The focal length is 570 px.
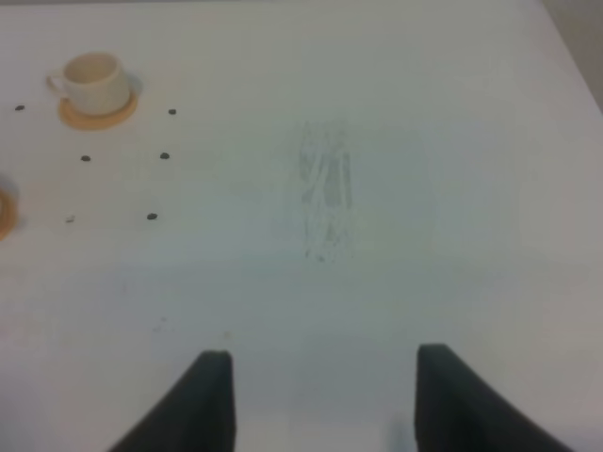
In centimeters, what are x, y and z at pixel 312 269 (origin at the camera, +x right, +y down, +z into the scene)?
(0.6, 3.2, 42.6)

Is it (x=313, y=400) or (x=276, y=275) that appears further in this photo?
(x=276, y=275)

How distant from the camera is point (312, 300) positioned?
1.339 ft

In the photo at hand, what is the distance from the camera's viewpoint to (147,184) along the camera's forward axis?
0.488m

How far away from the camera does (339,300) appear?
16.04 inches

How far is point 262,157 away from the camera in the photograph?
0.506 meters

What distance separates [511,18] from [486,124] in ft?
0.620

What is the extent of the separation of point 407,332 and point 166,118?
306 mm

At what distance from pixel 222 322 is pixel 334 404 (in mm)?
96

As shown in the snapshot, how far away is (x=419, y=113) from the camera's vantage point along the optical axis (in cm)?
54.0

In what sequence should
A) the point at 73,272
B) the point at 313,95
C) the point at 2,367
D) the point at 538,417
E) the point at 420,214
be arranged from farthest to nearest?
the point at 313,95
the point at 420,214
the point at 73,272
the point at 2,367
the point at 538,417

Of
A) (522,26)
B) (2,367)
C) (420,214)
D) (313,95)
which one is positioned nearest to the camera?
(2,367)

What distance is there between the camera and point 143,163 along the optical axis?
0.504 m

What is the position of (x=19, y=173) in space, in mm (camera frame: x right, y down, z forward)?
(-244, -46, 498)

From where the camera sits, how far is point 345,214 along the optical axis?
0.461 metres

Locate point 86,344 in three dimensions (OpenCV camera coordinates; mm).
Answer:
(-146, 79, 390)

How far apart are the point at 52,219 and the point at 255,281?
6.98 inches

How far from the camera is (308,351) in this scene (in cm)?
38.2

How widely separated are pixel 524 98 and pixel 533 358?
0.278 metres

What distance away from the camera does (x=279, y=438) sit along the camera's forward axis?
34.5 centimetres

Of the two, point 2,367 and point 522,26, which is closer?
point 2,367

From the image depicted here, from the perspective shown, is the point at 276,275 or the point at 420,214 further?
the point at 420,214

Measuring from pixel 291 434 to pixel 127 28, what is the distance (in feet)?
1.613
